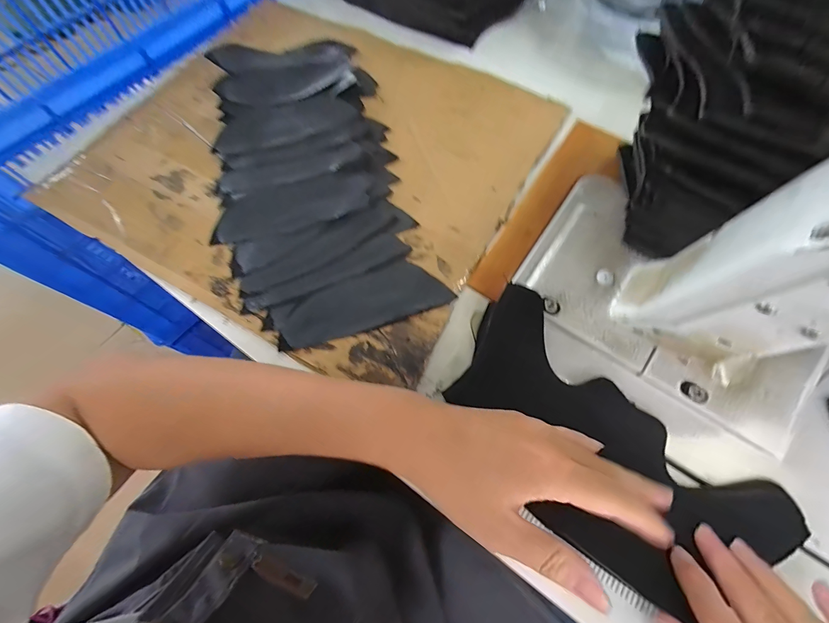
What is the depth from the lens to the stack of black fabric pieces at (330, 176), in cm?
32.9
